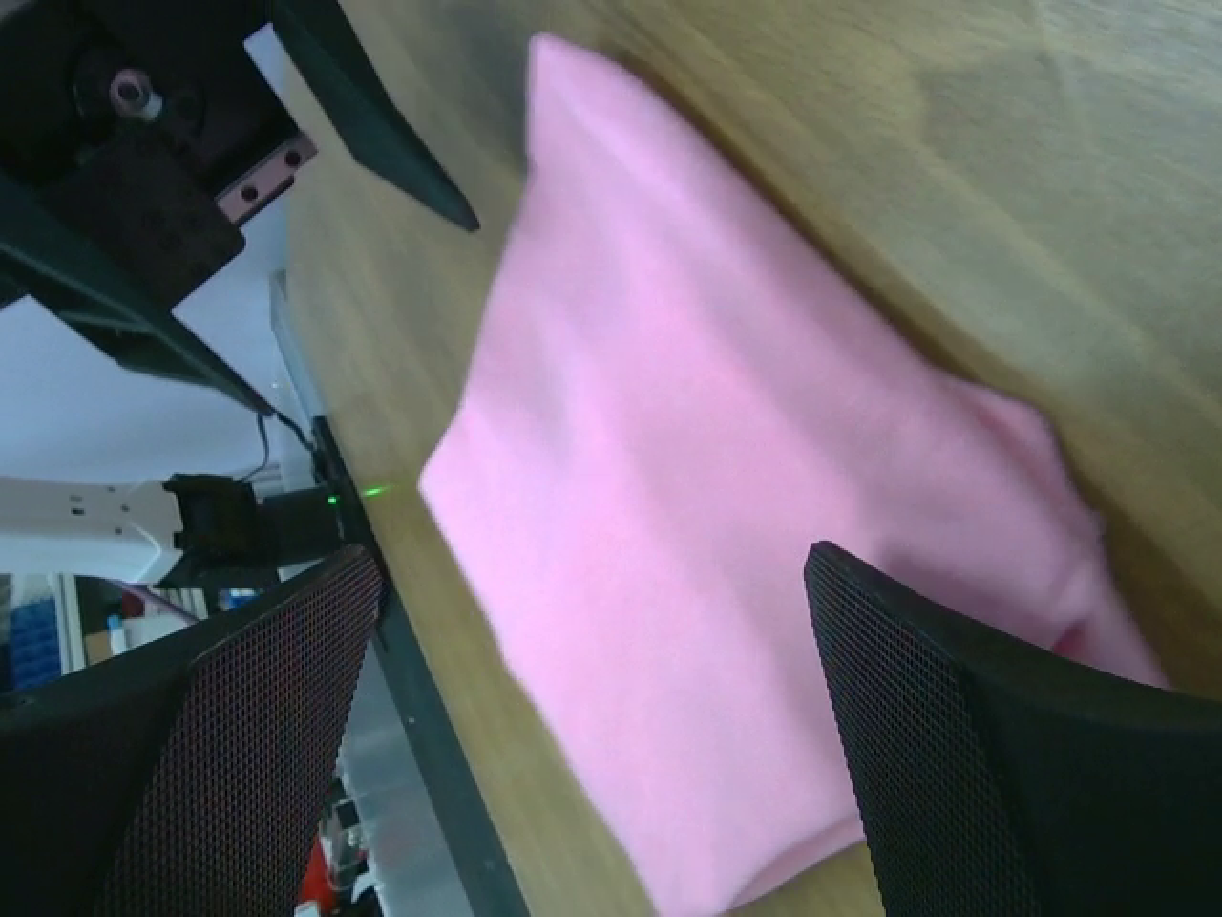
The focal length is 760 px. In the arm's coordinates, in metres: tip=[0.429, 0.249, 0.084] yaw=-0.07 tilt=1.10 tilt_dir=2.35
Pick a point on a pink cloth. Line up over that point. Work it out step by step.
Pink cloth: pixel (690, 409)
Spot straight below the gripper: (764, 516)
Gap right in the picture: about -0.027 m
Gap up in the picture: about 0.021 m
Picture right, in the arm's axes = (cos(yaw), sin(yaw)) = (cos(-0.07), sin(-0.07)) = (0.998, -0.070)
Picture up, in the arm's axes = (-sin(yaw), cos(yaw)) = (0.070, 0.998)
Move = gap right * picture right + gap up * picture up = -0.027 * (0.998, -0.070) + 0.021 * (0.070, 0.998) = (-0.025, 0.023) m
Target = tip + move = (0.429, 0.249) + (-0.025, 0.023) = (0.404, 0.272) m
Distance to move = sqrt((-0.025)^2 + 0.023^2) = 0.034 m
Lined up before the move (within 0.02 m)? 0.034 >= 0.02, so no
